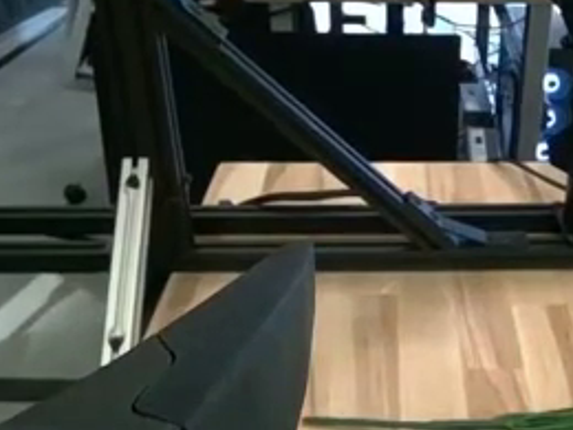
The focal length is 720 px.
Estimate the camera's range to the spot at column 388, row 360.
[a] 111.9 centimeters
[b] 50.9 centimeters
[b]
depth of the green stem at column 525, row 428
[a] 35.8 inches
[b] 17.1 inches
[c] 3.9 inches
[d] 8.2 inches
[b]
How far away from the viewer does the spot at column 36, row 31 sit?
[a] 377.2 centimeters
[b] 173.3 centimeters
[a]
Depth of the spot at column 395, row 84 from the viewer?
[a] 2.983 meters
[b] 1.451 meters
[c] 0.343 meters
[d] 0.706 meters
[b]
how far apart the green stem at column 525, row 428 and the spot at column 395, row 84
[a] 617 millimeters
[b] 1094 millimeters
[b]
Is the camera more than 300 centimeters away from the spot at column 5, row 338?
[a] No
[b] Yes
[a]
